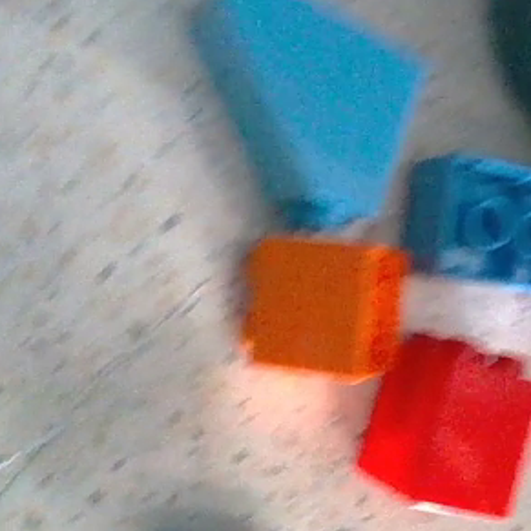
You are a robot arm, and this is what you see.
Question: With the blue brick located at (526,227) as the goal, is the required motion of the red block located at (446,440) to the left or to the right in the image?
Answer: right

Question: Hey, quick question: would the red block located at (446,440) be too wide for the gripper if the fingers open to 85 millimetres?
Answer: no

Question: Is the light blue lego located at (320,93) skinnier than 80 millimetres?
Answer: yes

